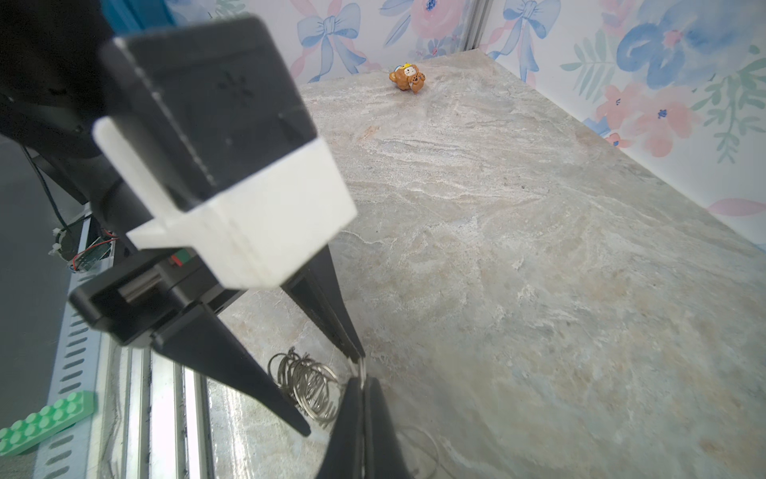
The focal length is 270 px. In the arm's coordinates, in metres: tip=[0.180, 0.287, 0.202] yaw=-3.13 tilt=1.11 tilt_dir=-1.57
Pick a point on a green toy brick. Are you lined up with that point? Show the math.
Green toy brick: pixel (57, 416)
Where the gripper would land if lowered vertically: (360, 433)
Offset right in the picture ≈ -0.266 m
Offset up in the picture ≈ 0.006 m
Picture right, in the arm's axes = (cos(yaw), sin(yaw)) = (cos(-3.13), sin(-3.13)) = (-1.000, -0.012)
Picture up, in the arm's axes = (-sin(yaw), cos(yaw)) = (0.012, -1.000)
Move = offset right * picture right + offset up * picture up = -0.266 * (-1.000, -0.012) + 0.006 * (0.012, -1.000) = (0.266, -0.003) m
Goal = tip + move = (0.180, 0.287) + (0.266, -0.003) = (0.446, 0.284) m
Distance to move = sqrt(0.266^2 + (-0.003)^2) = 0.266 m
Lined up (within 0.02 m)? 0.266 >= 0.02, so no
